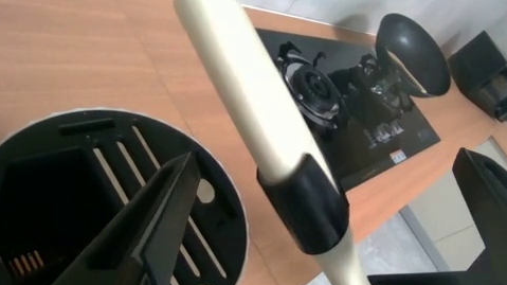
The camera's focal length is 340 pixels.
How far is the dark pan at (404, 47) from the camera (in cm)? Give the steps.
Real span ≈ 31.3 cm
Edges: (381, 22), (445, 92)
Apparent span = √((445 − 381)² + (92 − 22)²) = 95 px
Distance from the camera = focal length × real span / apparent span = 340 × 31.3 / 95 = 112.0 cm
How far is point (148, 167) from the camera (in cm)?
20.8
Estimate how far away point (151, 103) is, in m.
0.491
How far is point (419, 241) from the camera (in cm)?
253.8
